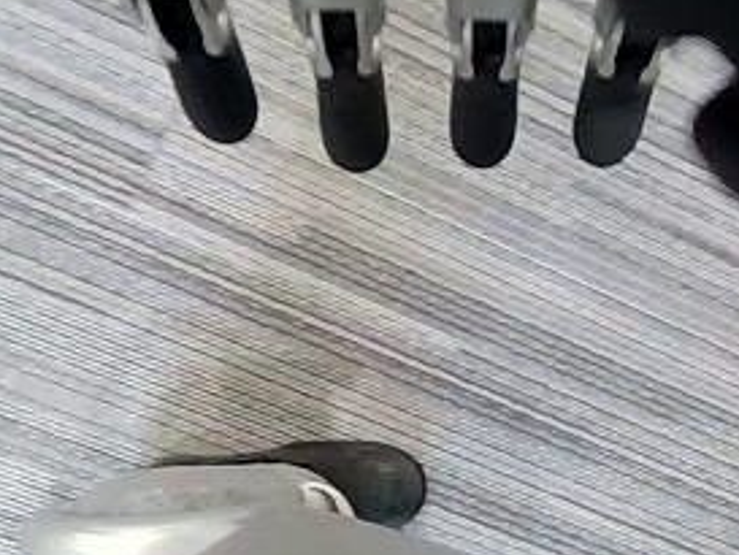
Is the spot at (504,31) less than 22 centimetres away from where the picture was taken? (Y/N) Y
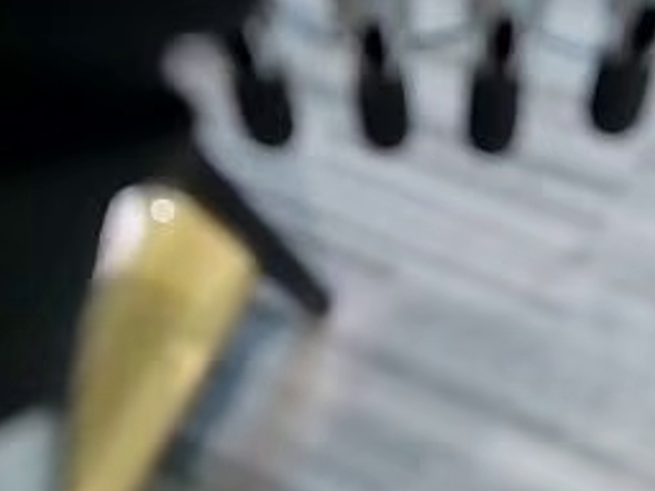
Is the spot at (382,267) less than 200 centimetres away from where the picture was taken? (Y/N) Y
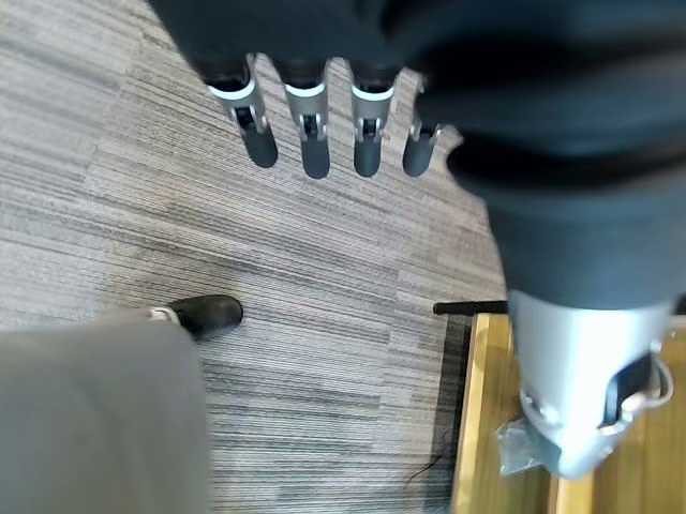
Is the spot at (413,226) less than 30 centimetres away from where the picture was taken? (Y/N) N
